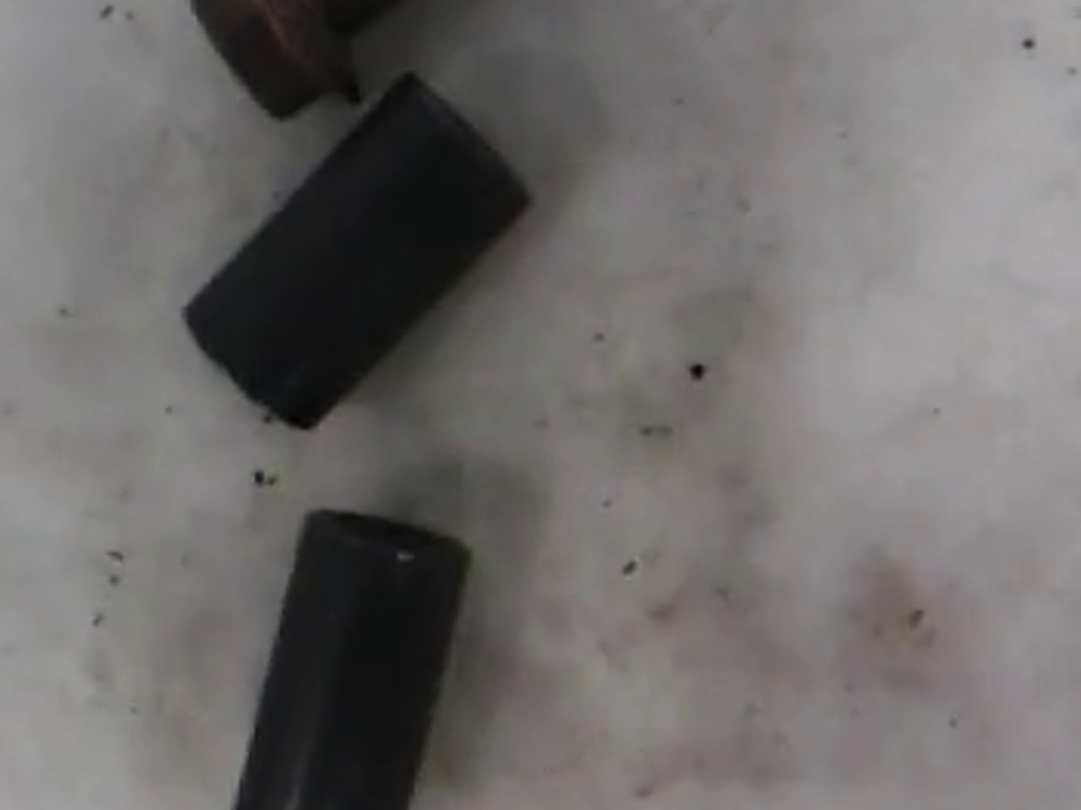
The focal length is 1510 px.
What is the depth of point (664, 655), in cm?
16.1
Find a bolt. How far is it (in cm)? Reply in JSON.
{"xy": [280, 19], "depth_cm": 14.6}
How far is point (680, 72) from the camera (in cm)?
15.5
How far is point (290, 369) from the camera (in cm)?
14.9
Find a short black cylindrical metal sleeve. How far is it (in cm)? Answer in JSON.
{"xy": [357, 667], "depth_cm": 15.1}
